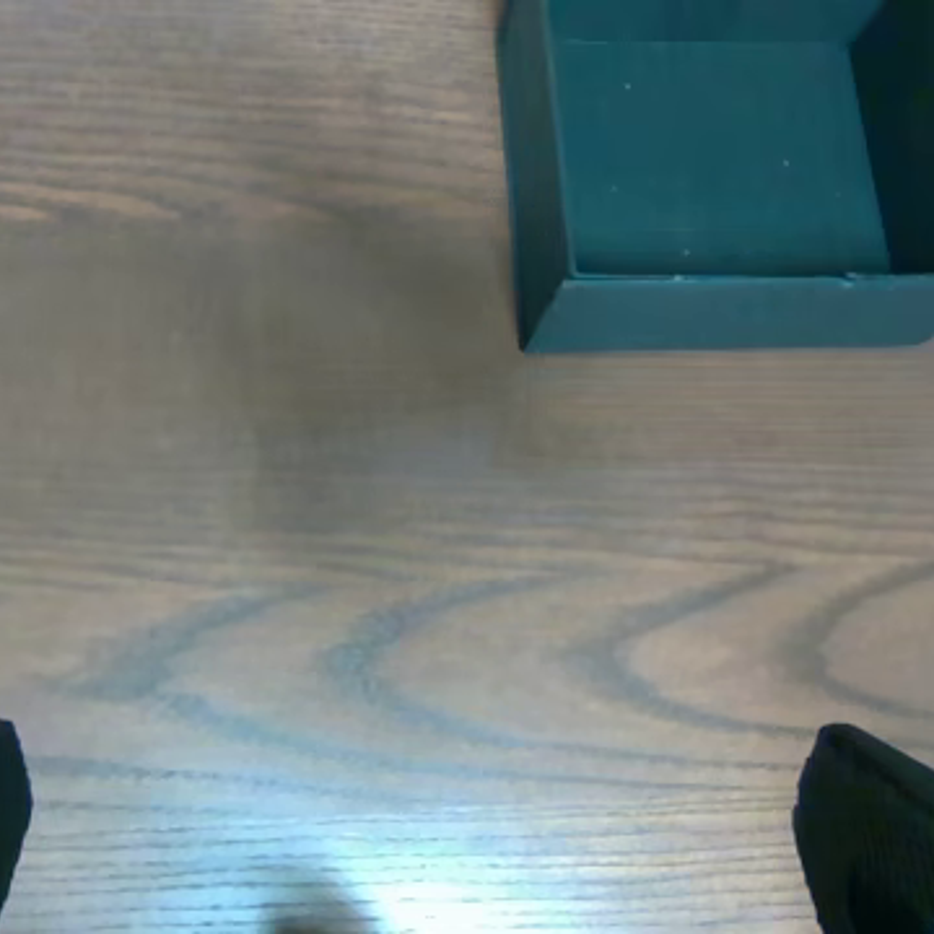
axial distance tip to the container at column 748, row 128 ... 40.6 cm
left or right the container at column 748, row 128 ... Right
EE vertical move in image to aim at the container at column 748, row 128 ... Up
